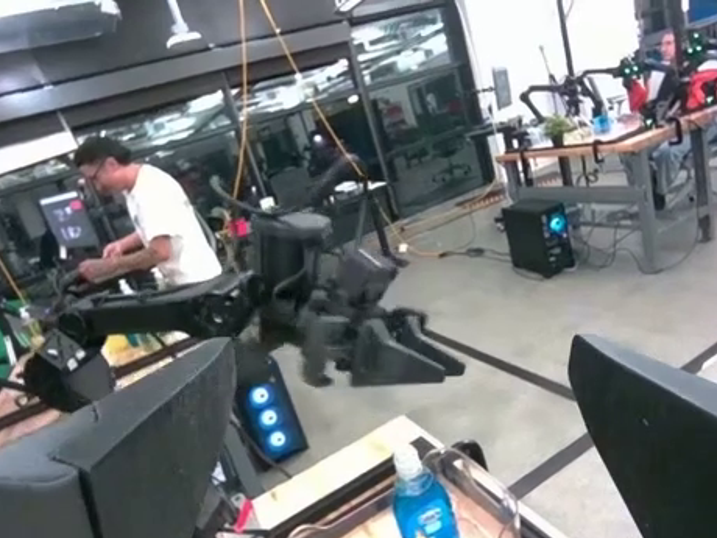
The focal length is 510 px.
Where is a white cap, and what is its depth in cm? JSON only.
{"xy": [407, 457], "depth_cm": 61.0}
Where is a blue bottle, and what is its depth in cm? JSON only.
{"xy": [424, 509], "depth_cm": 59.8}
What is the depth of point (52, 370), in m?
0.569
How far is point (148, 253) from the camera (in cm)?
217.7
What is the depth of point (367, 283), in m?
0.467
